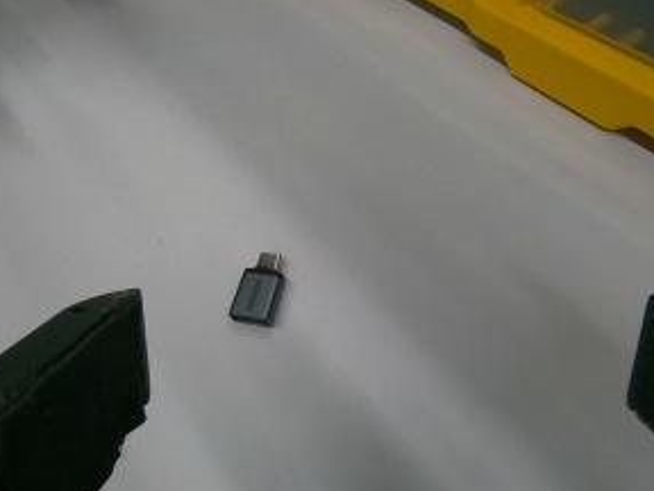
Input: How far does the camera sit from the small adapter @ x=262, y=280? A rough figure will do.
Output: Around 17 centimetres
